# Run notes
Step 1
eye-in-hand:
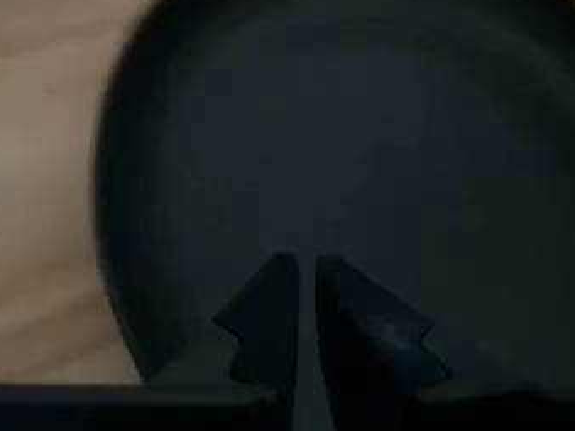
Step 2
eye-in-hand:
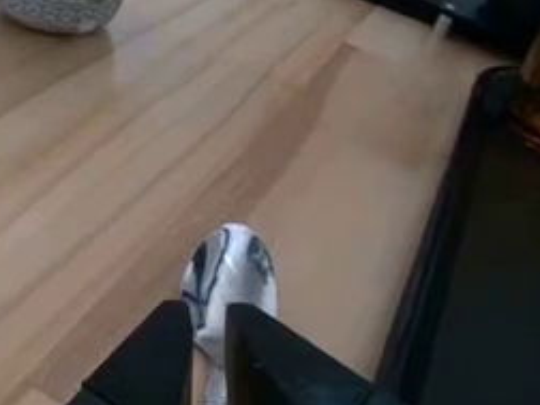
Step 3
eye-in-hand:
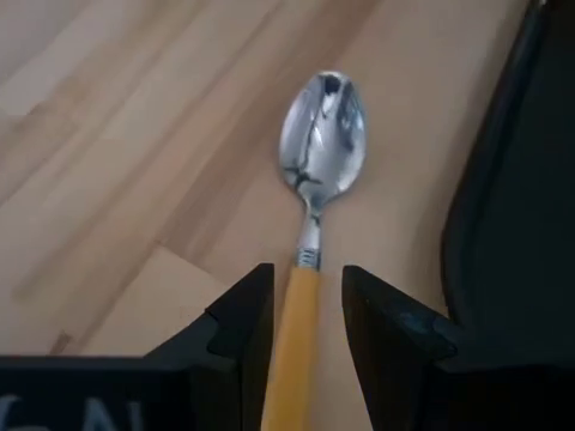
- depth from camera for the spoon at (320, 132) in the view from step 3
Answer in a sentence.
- I'd say 18.2 centimeters.
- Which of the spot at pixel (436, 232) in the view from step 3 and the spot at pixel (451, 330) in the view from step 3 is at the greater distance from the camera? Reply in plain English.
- Looks like the spot at pixel (436, 232) in the view from step 3.
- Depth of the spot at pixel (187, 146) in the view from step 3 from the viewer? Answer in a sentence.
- It's roughly 19.5 centimeters from the lens.
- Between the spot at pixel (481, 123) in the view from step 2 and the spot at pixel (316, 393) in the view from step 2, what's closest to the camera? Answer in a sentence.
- The spot at pixel (316, 393) in the view from step 2 is in front.
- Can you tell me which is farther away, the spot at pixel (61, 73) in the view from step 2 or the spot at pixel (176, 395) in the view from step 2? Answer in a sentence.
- That's the spot at pixel (61, 73) in the view from step 2.
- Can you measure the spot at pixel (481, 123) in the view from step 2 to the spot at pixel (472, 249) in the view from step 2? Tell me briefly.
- Estimated: 14.0 centimeters.
